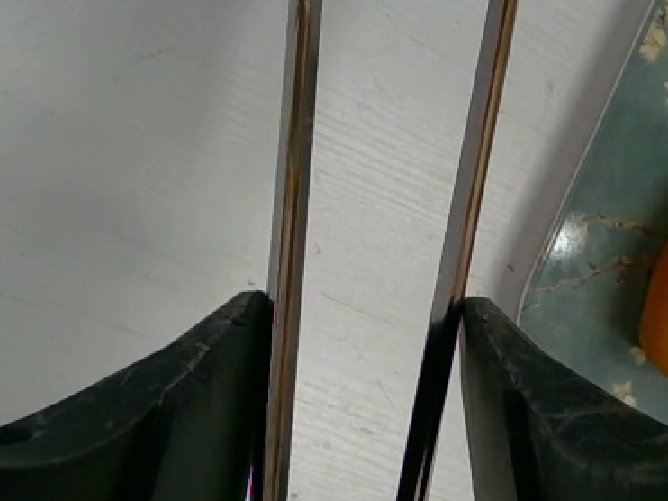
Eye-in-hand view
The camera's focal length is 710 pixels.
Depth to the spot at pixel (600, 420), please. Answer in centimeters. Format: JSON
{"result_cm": 8.0}
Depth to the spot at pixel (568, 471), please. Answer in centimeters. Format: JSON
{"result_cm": 6.0}
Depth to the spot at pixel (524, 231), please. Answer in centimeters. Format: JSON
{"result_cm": 31.0}
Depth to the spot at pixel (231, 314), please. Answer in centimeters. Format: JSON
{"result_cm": 13.2}
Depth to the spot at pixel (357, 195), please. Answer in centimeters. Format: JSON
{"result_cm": 29.0}
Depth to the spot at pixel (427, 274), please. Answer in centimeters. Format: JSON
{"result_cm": 30.2}
